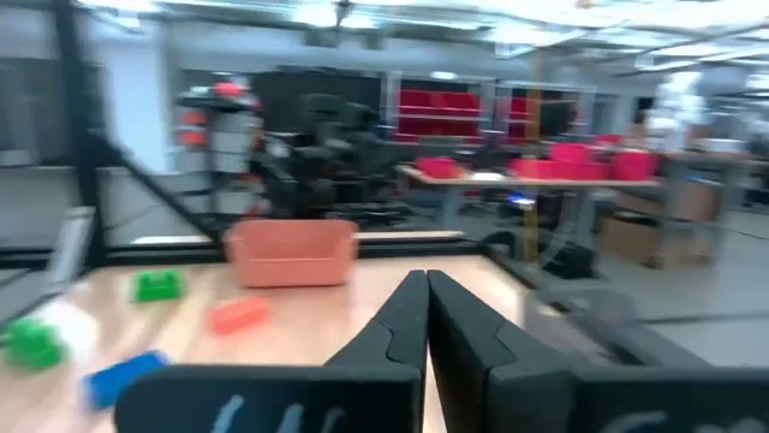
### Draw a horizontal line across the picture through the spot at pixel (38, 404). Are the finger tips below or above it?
Above.

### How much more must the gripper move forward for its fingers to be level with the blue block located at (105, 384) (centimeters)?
Around 18.0 cm.

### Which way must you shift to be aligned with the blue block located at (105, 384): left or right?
Left.

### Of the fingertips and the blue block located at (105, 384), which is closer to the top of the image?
The fingertips.

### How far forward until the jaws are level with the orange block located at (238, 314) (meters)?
Around 0.320 m.

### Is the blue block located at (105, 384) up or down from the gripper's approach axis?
Down.

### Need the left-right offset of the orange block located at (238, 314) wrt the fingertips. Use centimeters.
19.8 cm left.

